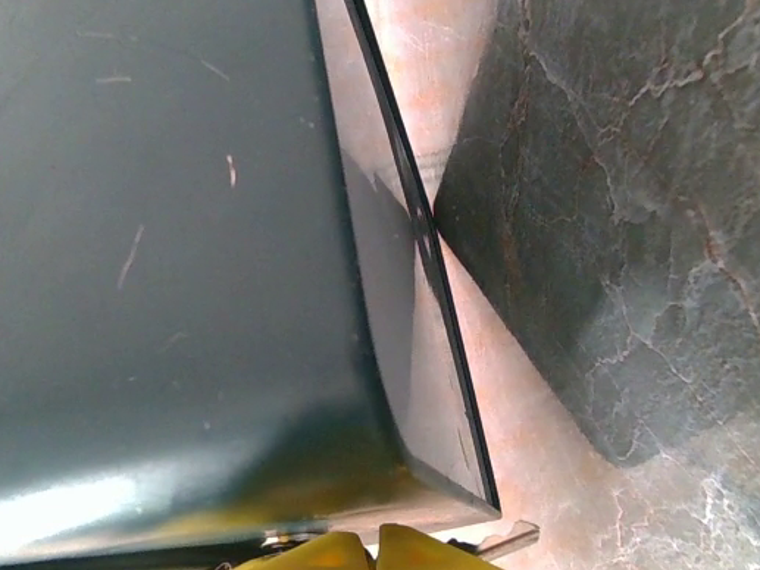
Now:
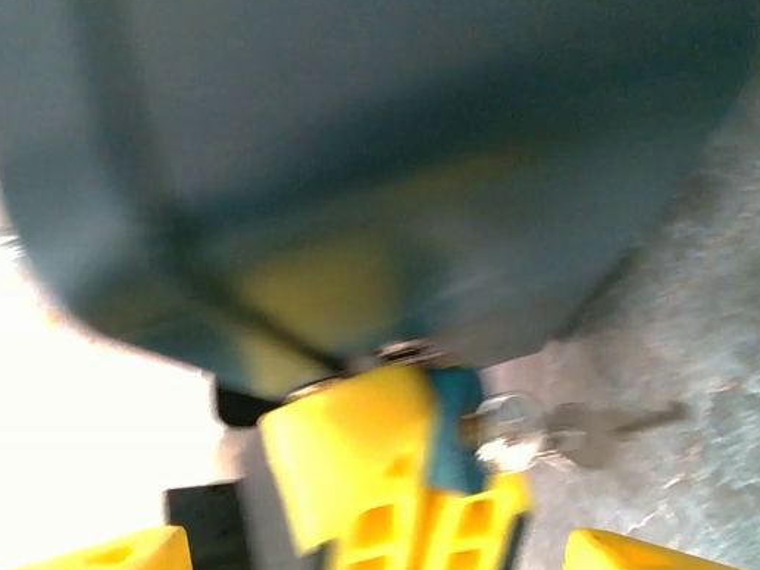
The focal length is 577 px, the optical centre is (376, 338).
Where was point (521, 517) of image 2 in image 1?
moved
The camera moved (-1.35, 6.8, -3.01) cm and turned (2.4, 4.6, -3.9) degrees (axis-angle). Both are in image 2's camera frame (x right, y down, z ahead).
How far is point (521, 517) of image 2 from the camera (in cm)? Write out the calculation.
Match in image 1: it moved, so can't triangulate
Depth ≈ 13.4 cm
